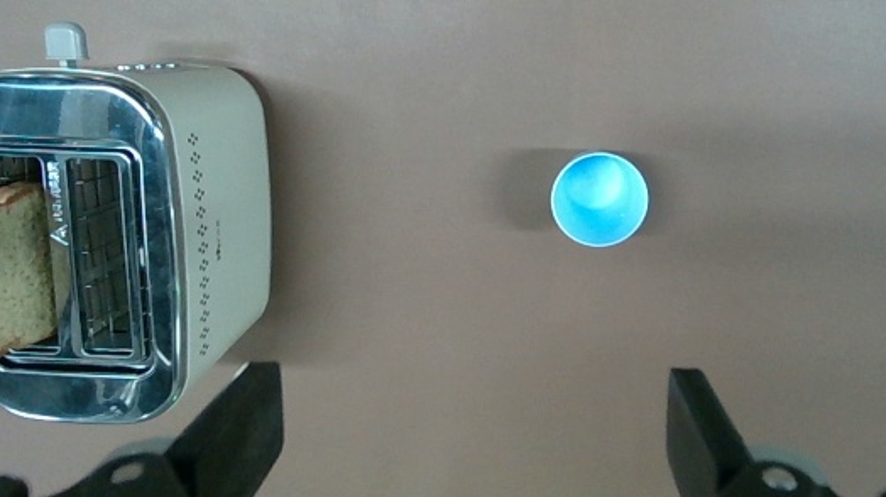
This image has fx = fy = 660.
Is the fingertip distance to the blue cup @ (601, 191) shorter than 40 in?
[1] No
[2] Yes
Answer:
[2] Yes
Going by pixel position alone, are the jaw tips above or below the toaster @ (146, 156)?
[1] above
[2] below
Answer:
[2] below
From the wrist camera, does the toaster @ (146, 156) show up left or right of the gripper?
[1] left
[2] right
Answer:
[1] left
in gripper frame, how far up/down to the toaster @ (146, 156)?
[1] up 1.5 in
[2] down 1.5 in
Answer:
[1] up 1.5 in
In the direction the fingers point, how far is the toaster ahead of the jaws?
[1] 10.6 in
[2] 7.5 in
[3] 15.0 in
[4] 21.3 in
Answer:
[1] 10.6 in
